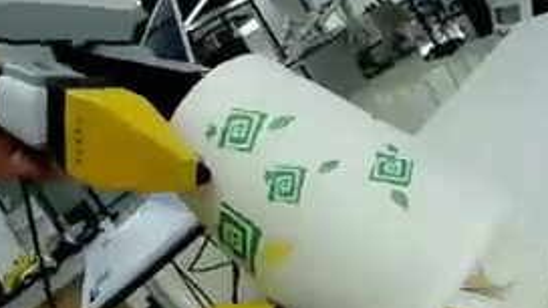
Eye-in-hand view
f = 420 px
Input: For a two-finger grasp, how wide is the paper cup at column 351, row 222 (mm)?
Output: 51 mm
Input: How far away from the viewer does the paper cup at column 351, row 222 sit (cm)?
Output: 8.9 cm
